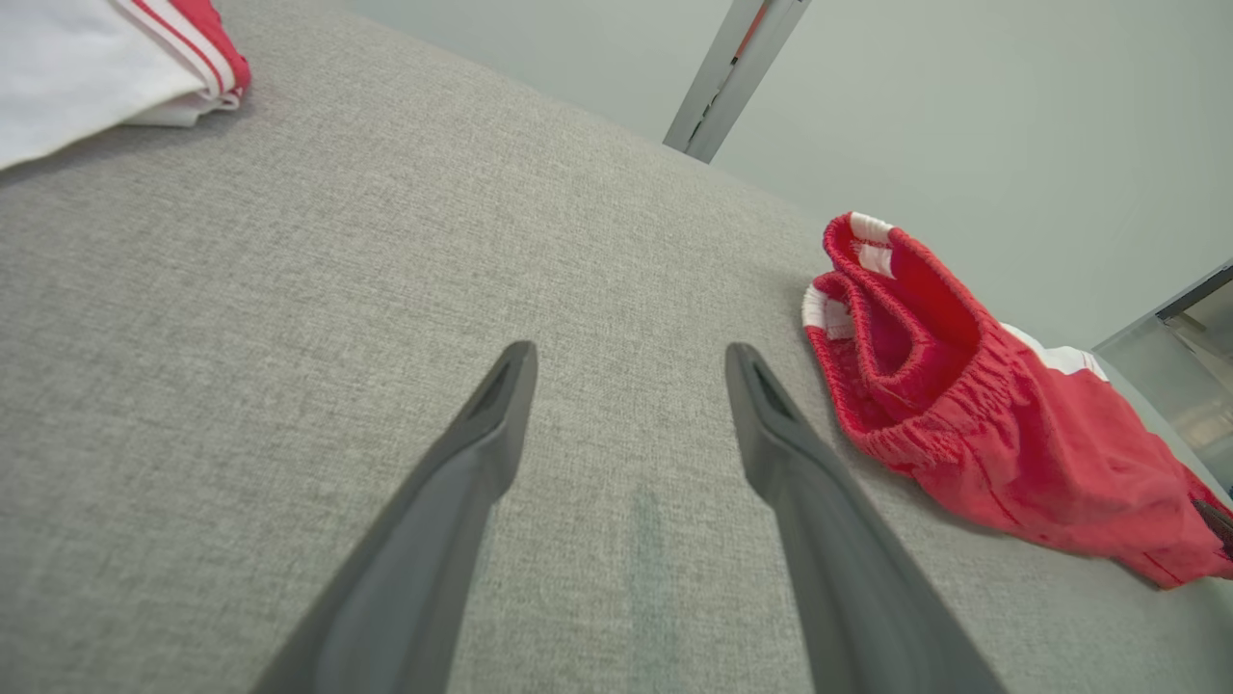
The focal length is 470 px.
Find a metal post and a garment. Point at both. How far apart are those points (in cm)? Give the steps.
Metal post: at (732, 68), depth ≈ 57.2 cm
Garment: at (1012, 452), depth ≈ 16.9 cm
Gap across the image ≈ 36.8 cm
Depth gap = 57.2 − 16.9 = 40.3 cm
Straight-line distance = √(gap across the image² + depth gap²) = √(36.8² + 40.3²) = 54.6 cm
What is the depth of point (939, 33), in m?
0.537
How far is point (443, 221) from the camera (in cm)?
17.9
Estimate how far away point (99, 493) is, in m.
0.091
